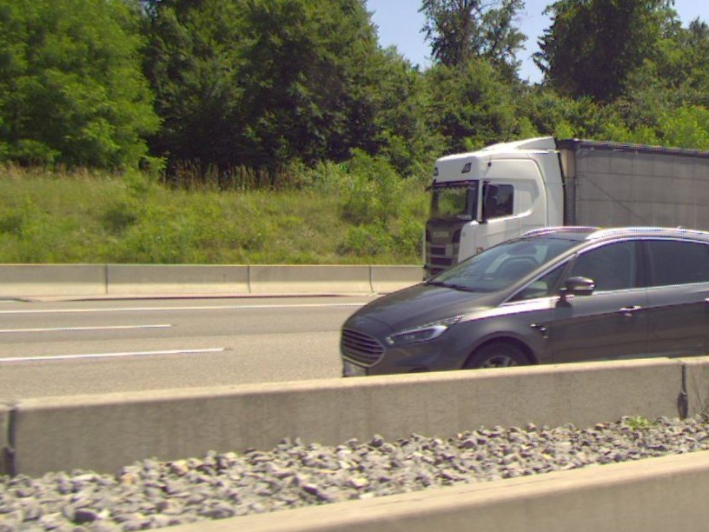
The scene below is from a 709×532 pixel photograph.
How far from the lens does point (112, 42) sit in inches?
1515

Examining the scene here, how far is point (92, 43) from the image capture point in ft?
125

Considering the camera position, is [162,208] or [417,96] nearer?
[162,208]

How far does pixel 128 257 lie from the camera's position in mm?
26281

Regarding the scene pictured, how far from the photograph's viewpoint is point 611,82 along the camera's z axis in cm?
7282

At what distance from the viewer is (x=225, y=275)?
932 inches

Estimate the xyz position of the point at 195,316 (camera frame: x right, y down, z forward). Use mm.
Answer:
(-2729, 857, 15914)

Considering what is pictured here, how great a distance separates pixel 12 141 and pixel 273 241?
13024mm

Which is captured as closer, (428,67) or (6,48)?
(6,48)

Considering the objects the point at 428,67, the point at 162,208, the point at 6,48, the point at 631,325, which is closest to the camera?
the point at 631,325

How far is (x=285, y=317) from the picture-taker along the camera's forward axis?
1561 cm

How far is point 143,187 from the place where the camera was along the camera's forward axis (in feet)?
96.8

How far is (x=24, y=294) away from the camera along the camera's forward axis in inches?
849

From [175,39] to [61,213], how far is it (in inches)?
1103

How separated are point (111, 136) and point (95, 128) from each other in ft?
7.10

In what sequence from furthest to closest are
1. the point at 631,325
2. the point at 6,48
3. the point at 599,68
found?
the point at 599,68 → the point at 6,48 → the point at 631,325

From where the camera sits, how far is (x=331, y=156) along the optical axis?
47004 millimetres

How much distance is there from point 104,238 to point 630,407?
23.7 m

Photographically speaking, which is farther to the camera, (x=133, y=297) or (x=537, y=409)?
(x=133, y=297)

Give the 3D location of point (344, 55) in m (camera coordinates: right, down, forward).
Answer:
(-0.40, -10.66, 45.46)

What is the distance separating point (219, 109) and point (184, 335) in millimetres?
36428

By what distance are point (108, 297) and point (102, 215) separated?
795 cm

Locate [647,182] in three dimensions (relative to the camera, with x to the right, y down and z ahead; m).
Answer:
(7.39, -2.03, 20.71)
